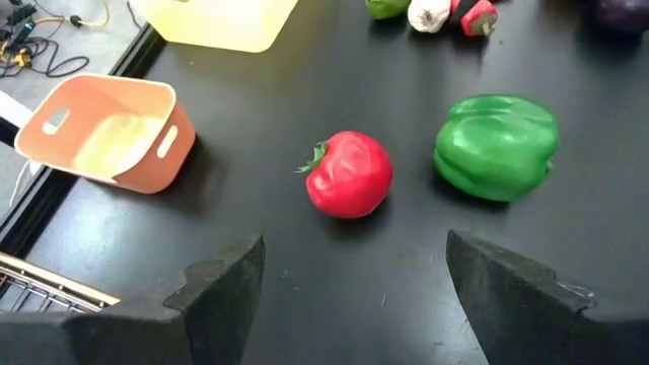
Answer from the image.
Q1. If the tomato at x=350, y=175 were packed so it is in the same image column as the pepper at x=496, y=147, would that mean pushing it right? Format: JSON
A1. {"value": "yes"}

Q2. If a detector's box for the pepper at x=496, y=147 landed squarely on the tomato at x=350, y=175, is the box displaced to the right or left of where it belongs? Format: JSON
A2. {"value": "left"}

